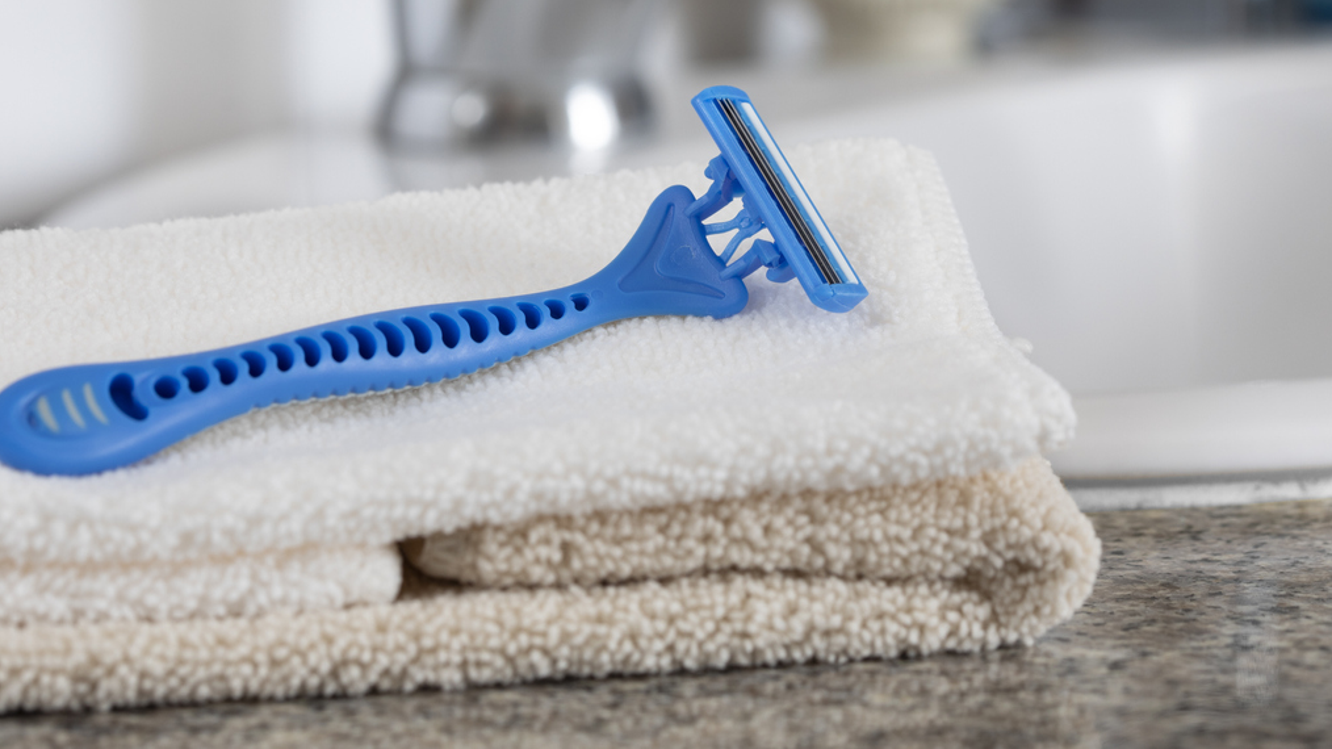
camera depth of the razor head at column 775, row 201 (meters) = 0.341
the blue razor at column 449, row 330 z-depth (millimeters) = 331
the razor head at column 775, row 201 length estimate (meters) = 0.036
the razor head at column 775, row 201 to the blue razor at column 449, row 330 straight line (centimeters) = 4.8
